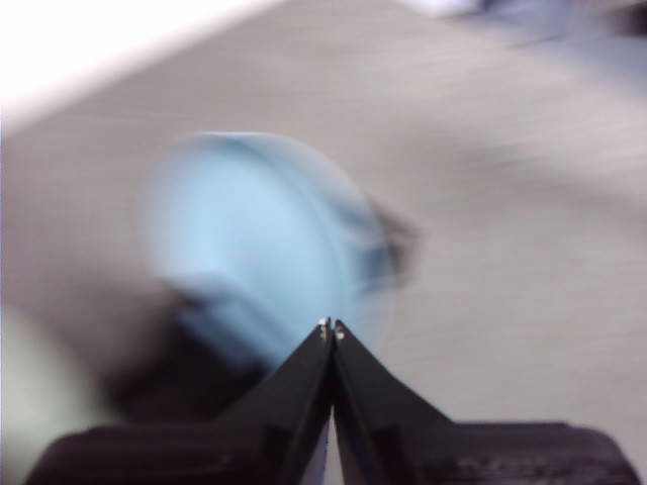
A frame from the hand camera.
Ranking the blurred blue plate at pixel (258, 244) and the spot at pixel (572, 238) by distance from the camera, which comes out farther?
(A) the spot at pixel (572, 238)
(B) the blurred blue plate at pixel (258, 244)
A
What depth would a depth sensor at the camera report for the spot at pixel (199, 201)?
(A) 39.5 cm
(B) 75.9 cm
A
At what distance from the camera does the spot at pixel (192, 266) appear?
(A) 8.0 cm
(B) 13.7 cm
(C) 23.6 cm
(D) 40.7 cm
D
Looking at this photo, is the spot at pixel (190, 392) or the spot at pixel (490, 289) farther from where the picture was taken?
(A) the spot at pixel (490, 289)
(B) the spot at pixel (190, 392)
A
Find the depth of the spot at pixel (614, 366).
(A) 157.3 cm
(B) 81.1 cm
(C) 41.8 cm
C
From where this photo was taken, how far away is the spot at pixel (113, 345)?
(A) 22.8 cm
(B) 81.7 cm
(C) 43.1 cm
C
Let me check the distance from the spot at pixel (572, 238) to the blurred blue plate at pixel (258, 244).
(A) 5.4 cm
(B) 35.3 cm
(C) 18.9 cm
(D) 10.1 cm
B
